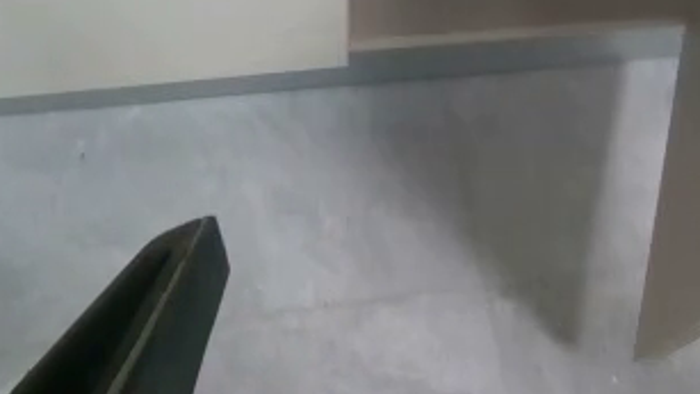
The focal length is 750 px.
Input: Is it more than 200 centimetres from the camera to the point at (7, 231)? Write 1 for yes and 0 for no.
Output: 0
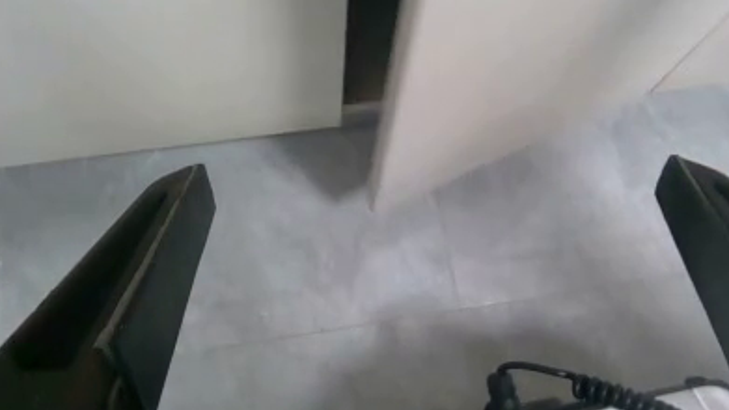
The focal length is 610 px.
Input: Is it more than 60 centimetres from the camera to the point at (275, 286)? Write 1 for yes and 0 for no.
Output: 1
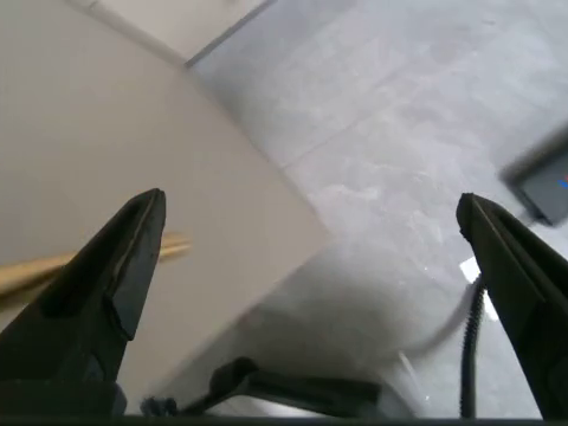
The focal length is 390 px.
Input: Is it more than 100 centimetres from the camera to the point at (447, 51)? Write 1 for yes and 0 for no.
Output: 0
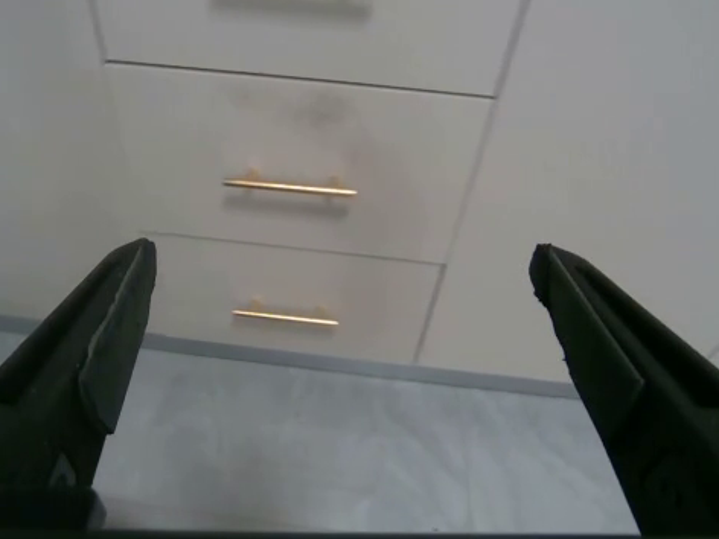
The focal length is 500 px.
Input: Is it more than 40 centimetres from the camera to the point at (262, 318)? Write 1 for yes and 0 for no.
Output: 1
